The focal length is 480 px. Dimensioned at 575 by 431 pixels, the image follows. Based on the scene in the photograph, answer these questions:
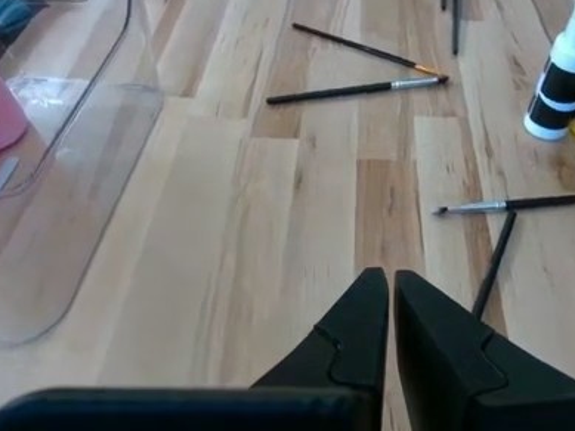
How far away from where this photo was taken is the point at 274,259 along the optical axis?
301 millimetres

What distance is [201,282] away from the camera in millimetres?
295

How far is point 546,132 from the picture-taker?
1.110 feet

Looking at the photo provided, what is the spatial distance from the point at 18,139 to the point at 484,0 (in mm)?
442

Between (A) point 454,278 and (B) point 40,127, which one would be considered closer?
(A) point 454,278

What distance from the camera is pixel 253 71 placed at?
1.378 ft

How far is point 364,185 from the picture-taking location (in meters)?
0.332

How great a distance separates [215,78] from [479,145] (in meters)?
0.226

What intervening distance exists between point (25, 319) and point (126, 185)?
106 millimetres

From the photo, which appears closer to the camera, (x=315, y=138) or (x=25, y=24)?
(x=315, y=138)

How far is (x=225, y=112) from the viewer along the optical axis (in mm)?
389

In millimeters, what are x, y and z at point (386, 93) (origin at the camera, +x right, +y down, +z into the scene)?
(83, -101, 390)

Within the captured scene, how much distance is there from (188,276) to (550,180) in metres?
0.255

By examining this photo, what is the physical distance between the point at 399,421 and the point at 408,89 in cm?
26.7

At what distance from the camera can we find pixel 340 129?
0.368 m

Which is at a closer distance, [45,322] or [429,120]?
[45,322]

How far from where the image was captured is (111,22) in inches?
18.98

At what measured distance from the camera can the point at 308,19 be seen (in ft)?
1.530

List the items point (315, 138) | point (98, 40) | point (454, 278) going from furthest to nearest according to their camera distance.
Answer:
point (98, 40)
point (315, 138)
point (454, 278)

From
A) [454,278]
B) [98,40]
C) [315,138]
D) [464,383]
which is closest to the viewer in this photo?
[464,383]

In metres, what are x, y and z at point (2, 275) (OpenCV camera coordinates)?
(-0.170, 0.036, 0.310)

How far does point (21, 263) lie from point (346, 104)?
0.253m

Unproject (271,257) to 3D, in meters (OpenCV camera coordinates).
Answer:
(-0.009, 0.026, 0.302)
